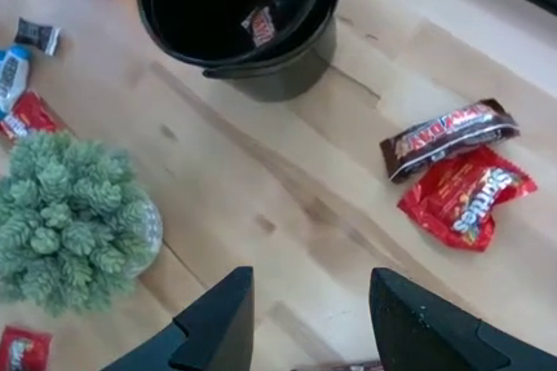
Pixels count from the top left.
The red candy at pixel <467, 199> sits 0.246 m from the gripper's fingertips.
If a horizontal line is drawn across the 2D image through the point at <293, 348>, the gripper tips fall above it.
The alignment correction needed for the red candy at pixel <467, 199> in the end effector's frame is 0.128 m right and 0.042 m down.
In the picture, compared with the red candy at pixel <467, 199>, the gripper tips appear lower.
